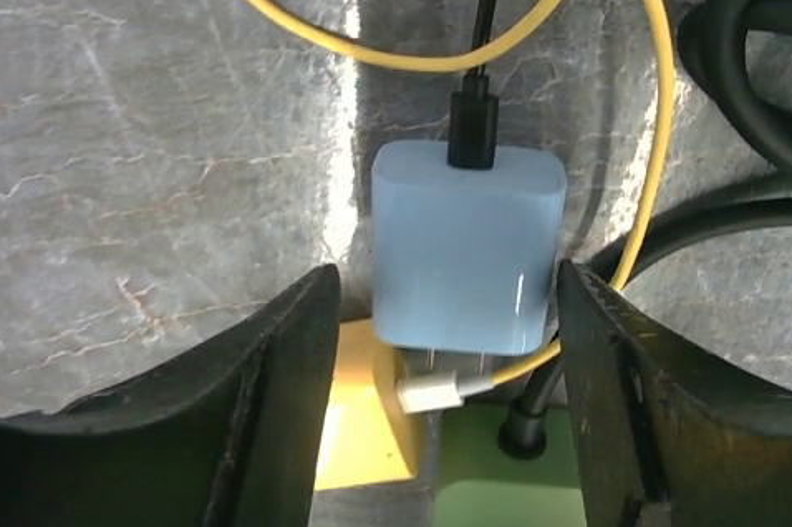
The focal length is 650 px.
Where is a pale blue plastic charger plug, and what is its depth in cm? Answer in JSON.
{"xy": [466, 239], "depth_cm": 13.9}
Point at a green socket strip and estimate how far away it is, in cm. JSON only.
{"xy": [509, 516], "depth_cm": 17.2}
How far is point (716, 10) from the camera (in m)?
0.118
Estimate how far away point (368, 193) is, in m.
0.165
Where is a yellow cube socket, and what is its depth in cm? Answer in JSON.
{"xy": [370, 441], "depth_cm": 16.5}
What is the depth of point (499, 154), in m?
0.141
